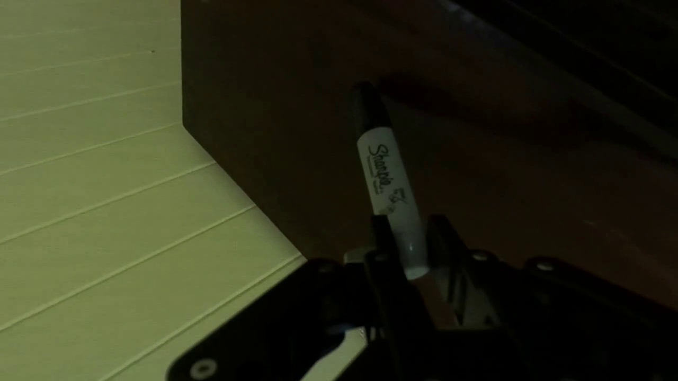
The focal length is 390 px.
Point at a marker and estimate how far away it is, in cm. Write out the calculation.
Position in the image: (383, 164)
Opposite edges: (367, 187), (406, 175)
Size in the image = √((406 - 367)² + (187 - 175)²) = 41 px
Real size ≈ 2.0 cm
Depth = focal length · real size / size in the image = 390 · 2.0 / 41 = 19.0 cm
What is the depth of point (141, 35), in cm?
66.4
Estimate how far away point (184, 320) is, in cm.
37.2
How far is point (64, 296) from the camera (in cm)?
35.5
